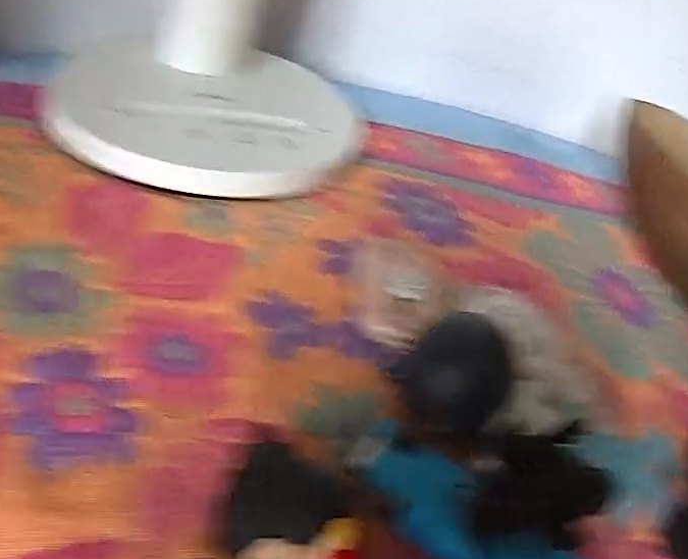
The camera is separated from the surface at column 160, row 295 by 0.203 m.
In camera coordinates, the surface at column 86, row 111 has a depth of 0.256 m.
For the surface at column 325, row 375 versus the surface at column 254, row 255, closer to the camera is the surface at column 325, row 375.
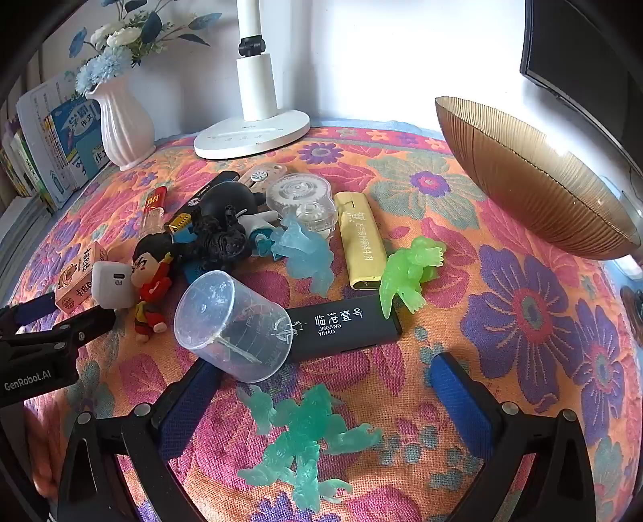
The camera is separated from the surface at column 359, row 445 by 0.073 m.
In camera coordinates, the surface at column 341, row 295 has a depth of 0.131 m.
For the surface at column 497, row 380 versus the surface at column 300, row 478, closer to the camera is the surface at column 300, row 478.
